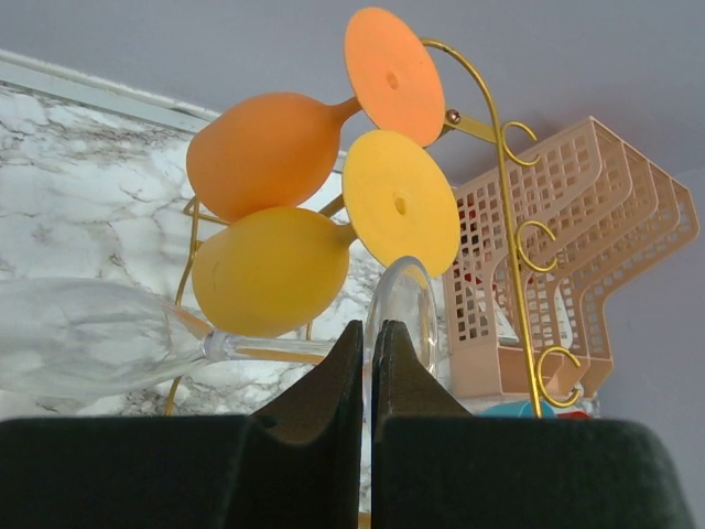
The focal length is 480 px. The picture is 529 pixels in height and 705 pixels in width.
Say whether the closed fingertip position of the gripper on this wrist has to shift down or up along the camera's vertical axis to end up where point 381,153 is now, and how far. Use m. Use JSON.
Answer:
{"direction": "up", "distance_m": 0.073}

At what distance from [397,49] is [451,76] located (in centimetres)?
31.1

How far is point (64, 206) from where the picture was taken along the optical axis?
0.46 metres

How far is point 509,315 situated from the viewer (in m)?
0.71

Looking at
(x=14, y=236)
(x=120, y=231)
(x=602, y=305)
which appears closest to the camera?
(x=14, y=236)

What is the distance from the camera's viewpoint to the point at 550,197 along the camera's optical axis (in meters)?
0.60

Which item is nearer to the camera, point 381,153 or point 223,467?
point 223,467

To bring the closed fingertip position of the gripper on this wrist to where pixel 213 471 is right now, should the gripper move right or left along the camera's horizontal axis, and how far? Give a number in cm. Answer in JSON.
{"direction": "left", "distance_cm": 1.6}

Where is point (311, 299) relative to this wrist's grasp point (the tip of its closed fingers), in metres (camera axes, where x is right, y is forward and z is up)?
(-0.030, 0.133, 0.000)

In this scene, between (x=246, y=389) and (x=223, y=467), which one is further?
(x=246, y=389)

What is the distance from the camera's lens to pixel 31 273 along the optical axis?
0.43 metres

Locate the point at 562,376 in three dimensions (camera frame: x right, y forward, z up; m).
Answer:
(0.347, 0.753, -0.185)

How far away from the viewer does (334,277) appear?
0.915ft

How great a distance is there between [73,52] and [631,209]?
70.1cm

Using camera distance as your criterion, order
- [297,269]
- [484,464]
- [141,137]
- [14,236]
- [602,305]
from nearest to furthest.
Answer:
1. [484,464]
2. [297,269]
3. [14,236]
4. [141,137]
5. [602,305]

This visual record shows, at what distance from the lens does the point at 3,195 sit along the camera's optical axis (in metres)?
0.44

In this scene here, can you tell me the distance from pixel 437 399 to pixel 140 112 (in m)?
0.54

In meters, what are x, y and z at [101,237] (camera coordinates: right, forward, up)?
(-0.235, 0.472, 0.025)

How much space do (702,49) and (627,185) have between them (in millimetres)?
171

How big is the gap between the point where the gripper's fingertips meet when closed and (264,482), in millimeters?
112

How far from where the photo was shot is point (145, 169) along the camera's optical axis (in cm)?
51.7

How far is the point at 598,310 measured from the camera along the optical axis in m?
0.83

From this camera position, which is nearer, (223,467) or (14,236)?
(223,467)

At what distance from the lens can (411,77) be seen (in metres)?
0.26

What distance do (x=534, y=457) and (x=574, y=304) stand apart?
854 mm

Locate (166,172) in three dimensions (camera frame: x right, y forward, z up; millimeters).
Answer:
(-196, 528, 98)

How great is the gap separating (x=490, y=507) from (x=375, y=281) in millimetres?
624
